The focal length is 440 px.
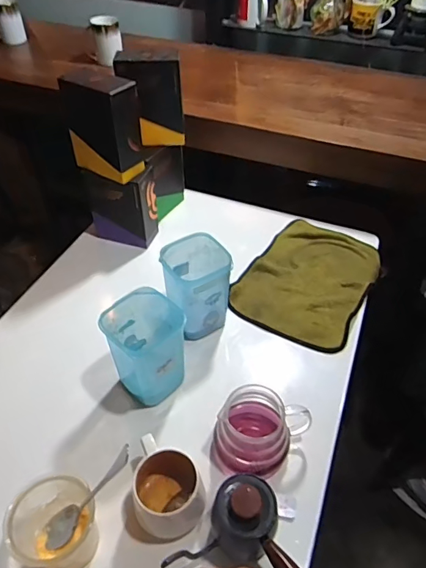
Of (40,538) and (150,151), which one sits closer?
(40,538)

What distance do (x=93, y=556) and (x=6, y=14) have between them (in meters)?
1.285

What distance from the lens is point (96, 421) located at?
2.065 ft

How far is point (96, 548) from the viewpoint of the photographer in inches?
20.70

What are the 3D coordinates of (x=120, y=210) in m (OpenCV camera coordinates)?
(-0.179, -0.143, 0.857)

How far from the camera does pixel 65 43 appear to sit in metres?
1.167

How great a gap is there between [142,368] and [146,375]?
0.035 ft

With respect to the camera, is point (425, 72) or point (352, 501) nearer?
point (425, 72)

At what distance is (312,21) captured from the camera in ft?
3.672

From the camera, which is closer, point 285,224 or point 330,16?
point 285,224

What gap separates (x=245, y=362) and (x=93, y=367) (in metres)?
0.244

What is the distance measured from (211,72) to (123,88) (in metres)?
0.462

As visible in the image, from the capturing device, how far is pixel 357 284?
79.9cm

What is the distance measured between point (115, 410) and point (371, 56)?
1.043 metres

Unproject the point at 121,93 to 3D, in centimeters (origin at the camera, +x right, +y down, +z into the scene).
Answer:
(-14.1, -29.4, 68.5)

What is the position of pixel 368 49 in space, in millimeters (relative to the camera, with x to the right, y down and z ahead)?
(392, -591, 1111)

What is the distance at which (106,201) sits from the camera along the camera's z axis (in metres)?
0.853

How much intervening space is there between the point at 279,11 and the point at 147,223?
2.310 ft

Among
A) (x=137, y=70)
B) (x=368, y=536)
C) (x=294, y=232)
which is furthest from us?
(x=368, y=536)

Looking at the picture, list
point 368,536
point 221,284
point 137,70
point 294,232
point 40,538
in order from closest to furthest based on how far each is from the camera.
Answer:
point 40,538
point 221,284
point 137,70
point 294,232
point 368,536

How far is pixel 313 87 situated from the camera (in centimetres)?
102.8

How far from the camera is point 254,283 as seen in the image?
82.2 centimetres

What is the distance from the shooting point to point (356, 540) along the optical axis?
1.220 meters
